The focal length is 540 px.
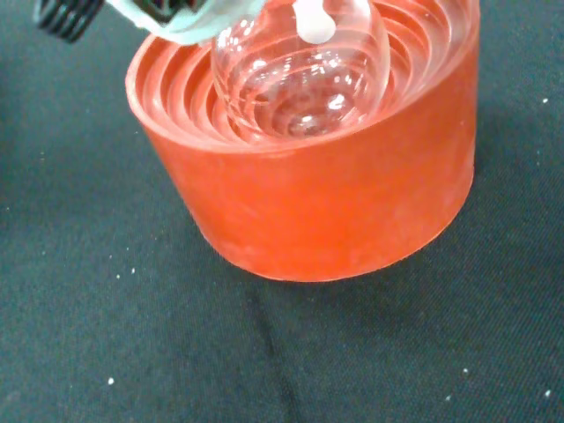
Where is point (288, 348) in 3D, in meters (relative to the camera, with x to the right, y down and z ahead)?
(0.001, 0.035, 0.137)

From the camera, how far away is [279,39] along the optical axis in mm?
144

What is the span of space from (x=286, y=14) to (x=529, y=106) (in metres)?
0.09

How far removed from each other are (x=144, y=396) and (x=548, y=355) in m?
0.10

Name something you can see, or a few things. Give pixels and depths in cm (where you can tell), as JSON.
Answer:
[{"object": "round-bottom flask", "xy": [300, 83], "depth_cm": 14.7}, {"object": "red ribbed ring stand", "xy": [352, 202]}]

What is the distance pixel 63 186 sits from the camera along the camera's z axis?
0.21m

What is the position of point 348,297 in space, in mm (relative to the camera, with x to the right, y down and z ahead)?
(17, 23, 143)

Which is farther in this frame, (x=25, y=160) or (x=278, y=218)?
(x=25, y=160)

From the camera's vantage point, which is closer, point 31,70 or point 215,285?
point 215,285

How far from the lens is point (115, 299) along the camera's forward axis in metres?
0.16

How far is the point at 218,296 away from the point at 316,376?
0.04 metres

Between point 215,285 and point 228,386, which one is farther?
point 215,285

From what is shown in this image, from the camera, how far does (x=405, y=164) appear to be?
4.93 inches

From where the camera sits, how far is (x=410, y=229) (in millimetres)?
141

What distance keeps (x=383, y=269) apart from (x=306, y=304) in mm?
23

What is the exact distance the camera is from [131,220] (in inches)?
7.26

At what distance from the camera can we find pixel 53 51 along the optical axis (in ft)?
0.96

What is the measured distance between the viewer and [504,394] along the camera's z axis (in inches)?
4.62
